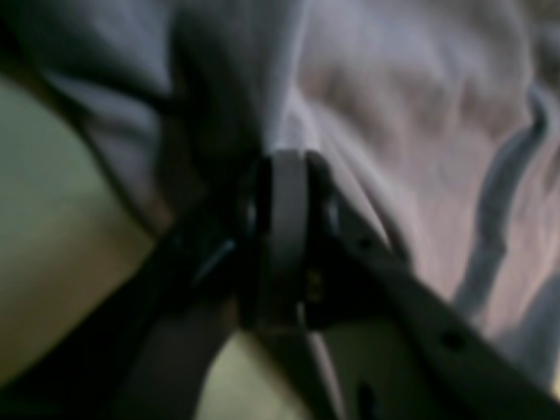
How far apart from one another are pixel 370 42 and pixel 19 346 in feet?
0.493

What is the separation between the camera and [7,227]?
11.3cm

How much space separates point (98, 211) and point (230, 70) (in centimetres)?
5.6

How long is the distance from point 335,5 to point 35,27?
0.093 m

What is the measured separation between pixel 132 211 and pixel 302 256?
5.6 cm

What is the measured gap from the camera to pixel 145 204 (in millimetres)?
123

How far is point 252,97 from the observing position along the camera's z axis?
0.113 meters

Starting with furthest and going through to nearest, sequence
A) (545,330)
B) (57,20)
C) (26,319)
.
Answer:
(545,330)
(26,319)
(57,20)

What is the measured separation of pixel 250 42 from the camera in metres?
0.111

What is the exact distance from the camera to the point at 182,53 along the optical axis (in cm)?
11.1

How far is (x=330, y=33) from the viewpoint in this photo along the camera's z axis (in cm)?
14.2

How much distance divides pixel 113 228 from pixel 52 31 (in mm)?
56

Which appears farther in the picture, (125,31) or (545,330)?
(545,330)

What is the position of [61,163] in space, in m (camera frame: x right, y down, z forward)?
(-0.059, -0.012, 0.115)

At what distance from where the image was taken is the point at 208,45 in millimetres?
109

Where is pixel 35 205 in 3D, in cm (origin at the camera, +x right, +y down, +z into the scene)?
(-6.6, -0.1, 11.5)

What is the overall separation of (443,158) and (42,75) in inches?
6.49

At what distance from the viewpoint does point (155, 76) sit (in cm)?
10.7

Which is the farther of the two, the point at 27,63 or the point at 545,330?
the point at 545,330

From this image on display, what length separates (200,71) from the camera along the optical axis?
112mm

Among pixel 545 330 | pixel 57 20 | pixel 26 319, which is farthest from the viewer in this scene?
pixel 545 330

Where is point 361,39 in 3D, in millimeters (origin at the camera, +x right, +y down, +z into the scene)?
(29, -60, 149)
